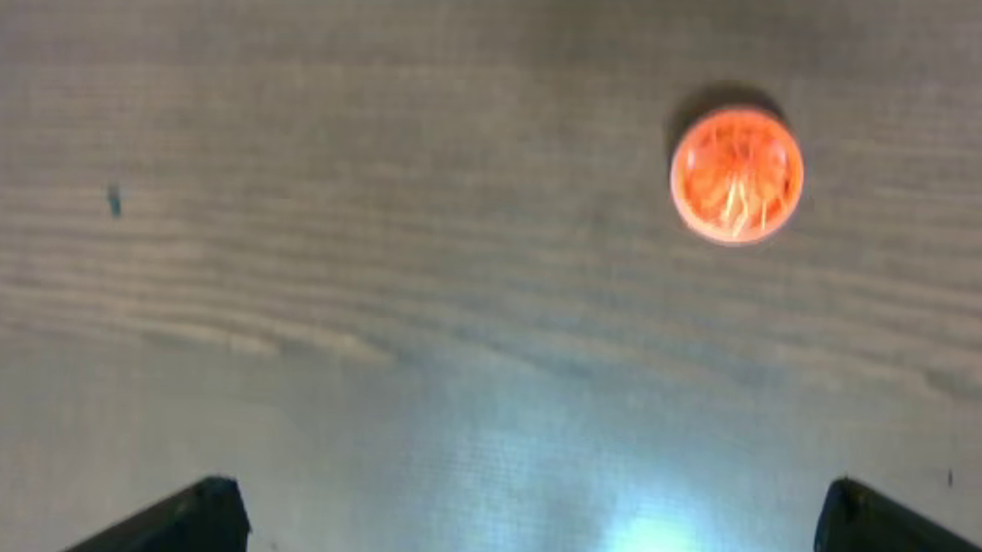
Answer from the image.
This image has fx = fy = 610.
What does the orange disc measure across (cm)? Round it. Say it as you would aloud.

Five centimetres.

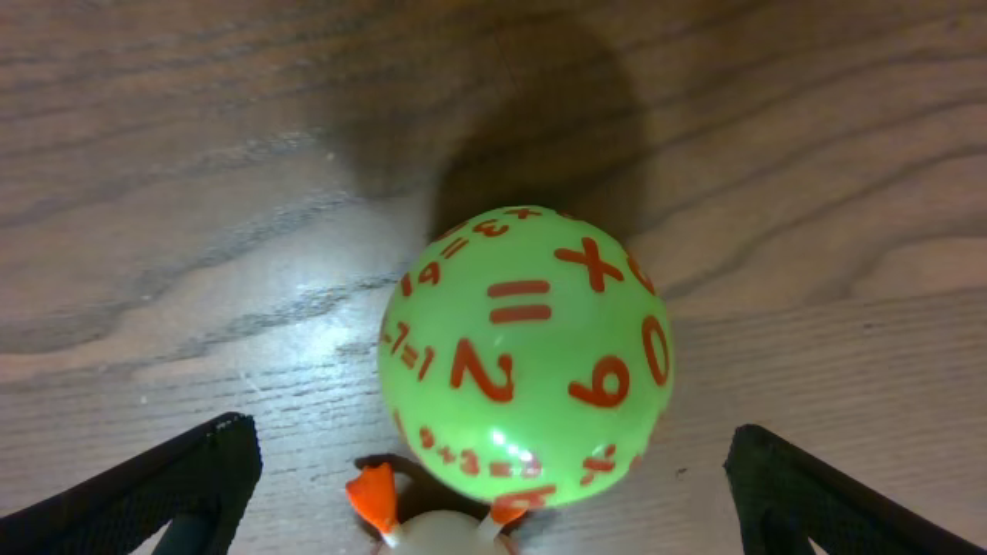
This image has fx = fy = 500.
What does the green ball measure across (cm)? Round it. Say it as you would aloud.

Six centimetres.

